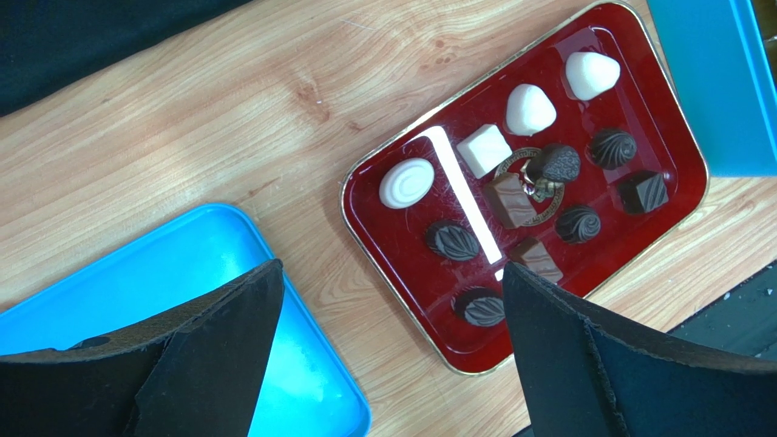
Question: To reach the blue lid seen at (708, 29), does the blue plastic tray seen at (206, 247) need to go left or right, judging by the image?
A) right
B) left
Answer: A) right

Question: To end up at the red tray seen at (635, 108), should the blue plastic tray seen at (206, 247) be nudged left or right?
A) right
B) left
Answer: A) right

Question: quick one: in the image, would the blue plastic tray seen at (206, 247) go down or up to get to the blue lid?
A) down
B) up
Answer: B) up

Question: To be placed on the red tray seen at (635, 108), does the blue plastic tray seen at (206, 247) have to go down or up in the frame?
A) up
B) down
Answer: A) up

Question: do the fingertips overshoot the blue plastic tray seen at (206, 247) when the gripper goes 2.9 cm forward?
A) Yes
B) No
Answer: B) No

